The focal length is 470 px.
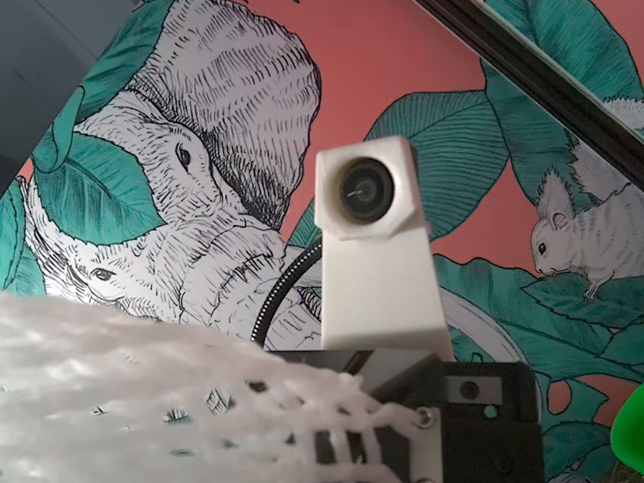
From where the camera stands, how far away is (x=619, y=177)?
764mm

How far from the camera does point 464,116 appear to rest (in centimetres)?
76.2

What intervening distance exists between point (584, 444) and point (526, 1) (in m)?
0.565

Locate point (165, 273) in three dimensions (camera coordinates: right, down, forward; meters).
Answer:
(-0.252, 0.049, 0.723)

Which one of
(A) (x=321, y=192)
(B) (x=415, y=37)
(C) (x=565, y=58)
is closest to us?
(A) (x=321, y=192)

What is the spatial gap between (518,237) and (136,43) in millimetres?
638

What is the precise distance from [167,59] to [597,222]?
26.23 inches

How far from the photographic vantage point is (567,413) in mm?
736

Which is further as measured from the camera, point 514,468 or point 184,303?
point 184,303

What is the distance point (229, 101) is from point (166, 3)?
0.572ft

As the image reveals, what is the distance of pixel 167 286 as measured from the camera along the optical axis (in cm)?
72.3

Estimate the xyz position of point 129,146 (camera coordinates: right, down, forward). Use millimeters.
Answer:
(-308, -140, 729)

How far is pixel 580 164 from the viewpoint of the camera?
763 millimetres

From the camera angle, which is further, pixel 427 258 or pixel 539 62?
pixel 539 62

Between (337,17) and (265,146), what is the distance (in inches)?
8.04

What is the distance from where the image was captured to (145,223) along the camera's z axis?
725mm

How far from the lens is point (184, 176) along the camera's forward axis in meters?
0.732

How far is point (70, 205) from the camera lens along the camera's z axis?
72.0cm

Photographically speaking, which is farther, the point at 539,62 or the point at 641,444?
the point at 539,62

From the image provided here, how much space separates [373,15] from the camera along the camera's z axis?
2.516 feet

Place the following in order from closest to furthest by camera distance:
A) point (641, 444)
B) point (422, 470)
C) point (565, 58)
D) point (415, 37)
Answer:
point (422, 470)
point (641, 444)
point (565, 58)
point (415, 37)

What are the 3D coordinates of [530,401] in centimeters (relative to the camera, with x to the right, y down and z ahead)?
(6.9, 5.2, 17.2)

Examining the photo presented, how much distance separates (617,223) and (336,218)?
0.699 meters
